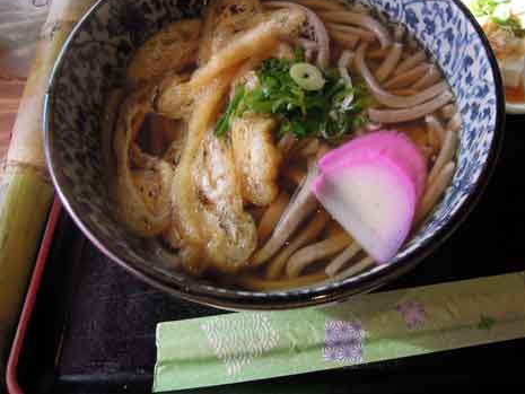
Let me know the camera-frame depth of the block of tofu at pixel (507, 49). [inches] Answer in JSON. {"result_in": 14.8}
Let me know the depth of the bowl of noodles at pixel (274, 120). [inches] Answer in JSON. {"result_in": 12.6}
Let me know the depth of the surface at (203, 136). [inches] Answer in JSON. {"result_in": 12.6}
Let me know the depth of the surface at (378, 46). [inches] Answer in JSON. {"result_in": 14.0}
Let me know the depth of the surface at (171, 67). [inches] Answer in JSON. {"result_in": 13.5}
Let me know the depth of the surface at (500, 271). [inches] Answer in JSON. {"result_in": 12.5}
